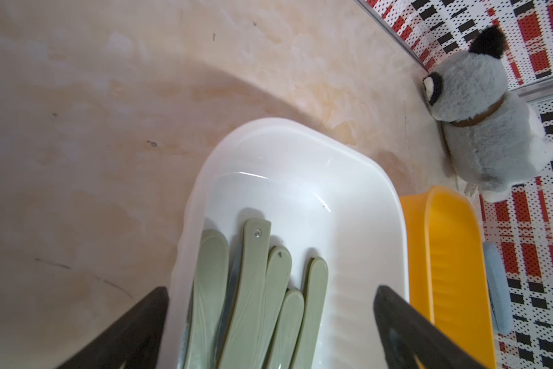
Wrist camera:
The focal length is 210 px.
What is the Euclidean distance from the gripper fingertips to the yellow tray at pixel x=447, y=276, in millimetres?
The fingertips are 338 mm from the yellow tray at pixel x=447, y=276.
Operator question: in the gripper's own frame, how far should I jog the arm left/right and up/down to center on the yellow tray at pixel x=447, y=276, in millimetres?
Aligning the claw with the yellow tray at pixel x=447, y=276 in the gripper's frame takes 254 mm to the right and 166 mm down.
